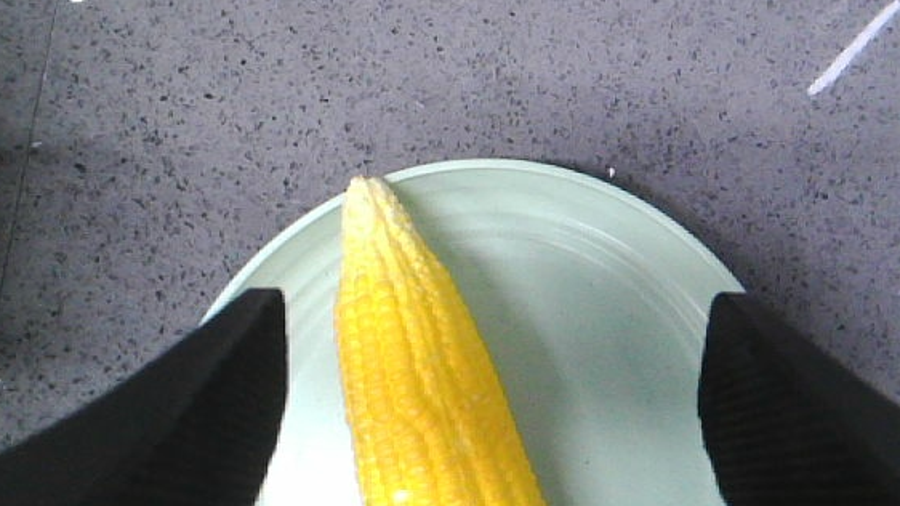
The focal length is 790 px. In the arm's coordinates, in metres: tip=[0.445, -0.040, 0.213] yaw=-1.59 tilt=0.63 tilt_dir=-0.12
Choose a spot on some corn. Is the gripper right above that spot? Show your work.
Corn: pixel (444, 471)
Spot straight below the gripper: (468, 356)
Gap right in the image ~ -0.005 m
Gap up in the image ~ -0.029 m
Image right, in the arm's axes = (cos(yaw), sin(yaw)) = (cos(-1.59), sin(-1.59)) = (-0.019, -1.000)
Image up, in the arm's axes = (-sin(yaw), cos(yaw)) = (1.000, -0.019)
Move = gap right * image right + gap up * image up = -0.005 * (-0.019, -1.000) + (-0.029) * (1.000, -0.019) = (-0.029, 0.006) m
New position = tip + move = (0.445, -0.040) + (-0.029, 0.006) = (0.416, -0.034) m
Length of the move = sqrt((-0.029)**2 + 0.006**2) = 0.030 m
Lined up (within 0.02 m)? 0.030 >= 0.02, so no
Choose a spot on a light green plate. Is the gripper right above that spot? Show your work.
Light green plate: pixel (586, 289)
Spot straight below the gripper: (468, 356)
Gap right in the image ~ 0.040 m
Gap up in the image ~ 0.022 m
Image right, in the arm's axes = (cos(yaw), sin(yaw)) = (cos(-1.59), sin(-1.59)) = (-0.019, -1.000)
Image up, in the arm's axes = (-sin(yaw), cos(yaw)) = (1.000, -0.019)
Move = gap right * image right + gap up * image up = 0.040 * (-0.019, -1.000) + 0.022 * (1.000, -0.019) = (0.021, -0.040) m
New position = tip + move = (0.445, -0.040) + (0.021, -0.040) = (0.466, -0.080) m
Length of the move = sqrt(0.021**2 + (-0.040)**2) = 0.045 m
Lined up (within 0.02 m)? 0.045 >= 0.02, so no
